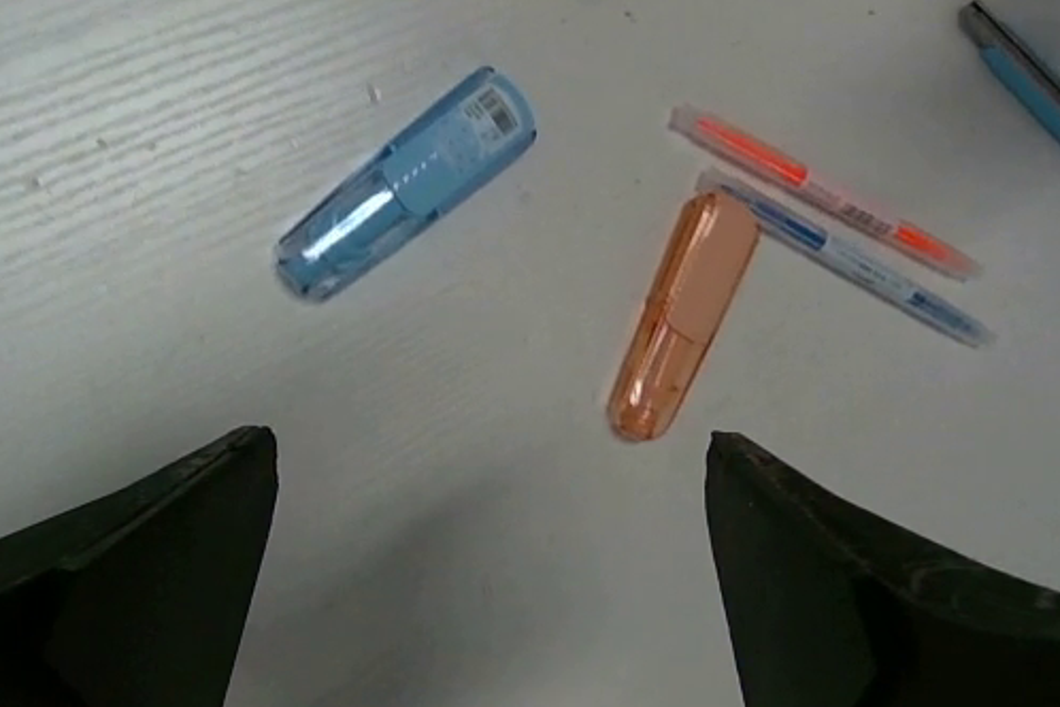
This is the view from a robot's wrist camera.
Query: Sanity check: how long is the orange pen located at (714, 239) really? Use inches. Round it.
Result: 3 in
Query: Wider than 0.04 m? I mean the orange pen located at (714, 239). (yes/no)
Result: No
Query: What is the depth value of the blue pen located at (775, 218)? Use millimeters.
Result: 293 mm
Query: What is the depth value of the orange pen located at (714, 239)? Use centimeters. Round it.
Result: 28 cm
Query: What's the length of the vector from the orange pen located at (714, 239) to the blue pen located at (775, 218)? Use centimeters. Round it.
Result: 3 cm
